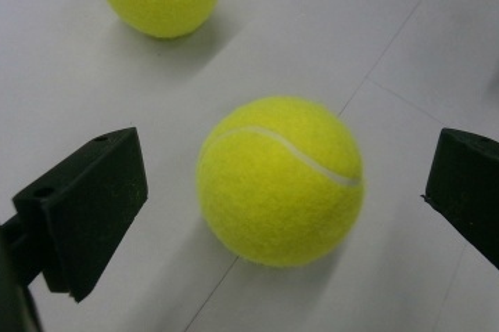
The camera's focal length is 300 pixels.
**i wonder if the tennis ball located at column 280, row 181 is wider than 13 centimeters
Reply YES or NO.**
NO.

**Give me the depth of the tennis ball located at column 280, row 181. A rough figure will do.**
About 9 centimeters.

